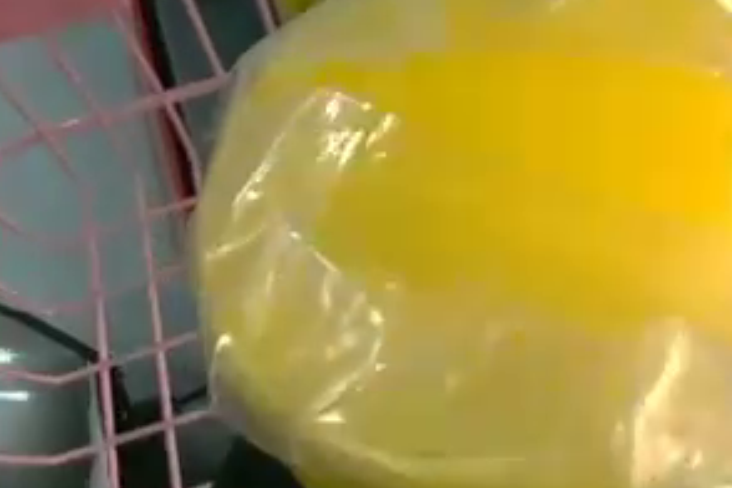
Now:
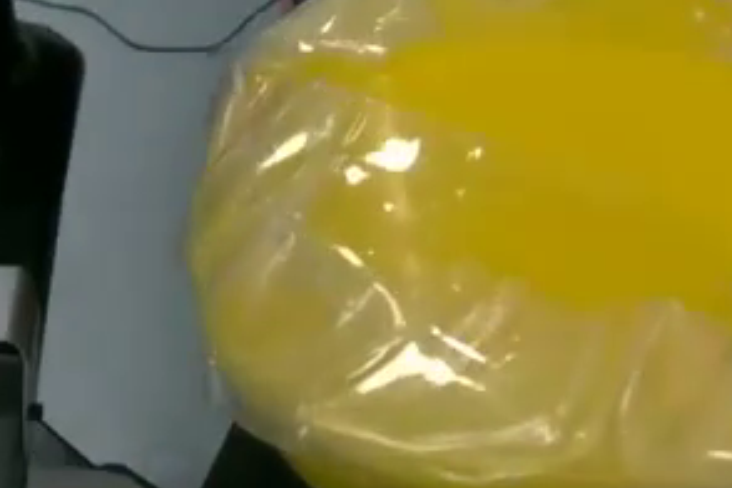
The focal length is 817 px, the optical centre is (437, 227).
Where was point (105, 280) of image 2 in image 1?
out of view
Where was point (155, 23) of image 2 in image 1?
out of view
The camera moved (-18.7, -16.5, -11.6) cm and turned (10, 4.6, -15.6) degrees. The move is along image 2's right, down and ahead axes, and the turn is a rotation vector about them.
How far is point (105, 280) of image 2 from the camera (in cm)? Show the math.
Same point in image 1: out of view, so can't triangulate
Estimated depth ≈ 116.1 cm
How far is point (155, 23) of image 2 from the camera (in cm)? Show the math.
Same point in image 1: out of view, so can't triangulate
Estimated depth ≈ 145.1 cm
